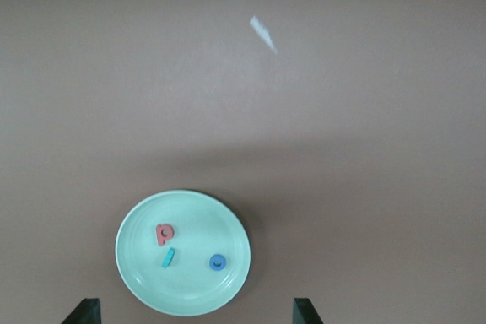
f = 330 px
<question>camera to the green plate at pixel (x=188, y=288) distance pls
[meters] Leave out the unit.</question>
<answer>0.509</answer>
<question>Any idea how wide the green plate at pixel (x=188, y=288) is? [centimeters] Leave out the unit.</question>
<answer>19.7</answer>
